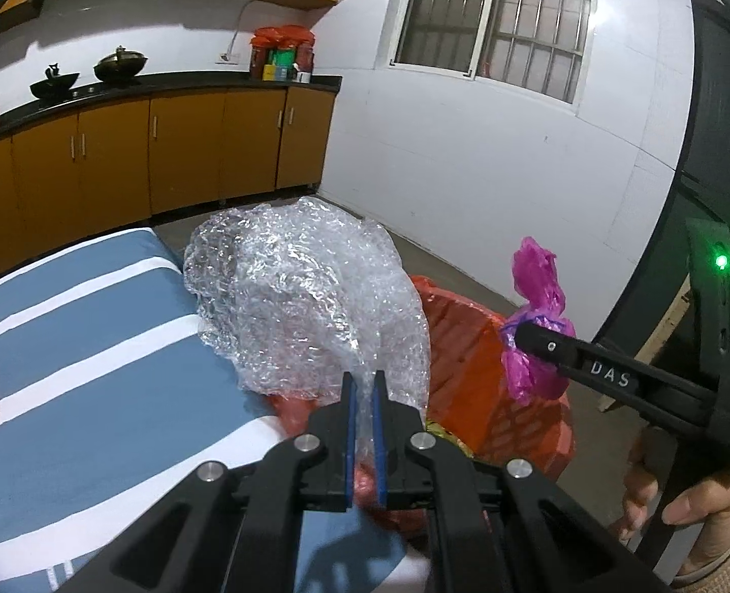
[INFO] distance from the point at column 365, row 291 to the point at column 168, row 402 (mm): 170
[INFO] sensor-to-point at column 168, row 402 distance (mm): 184
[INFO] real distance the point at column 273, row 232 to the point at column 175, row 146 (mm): 1623
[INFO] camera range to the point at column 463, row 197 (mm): 1442
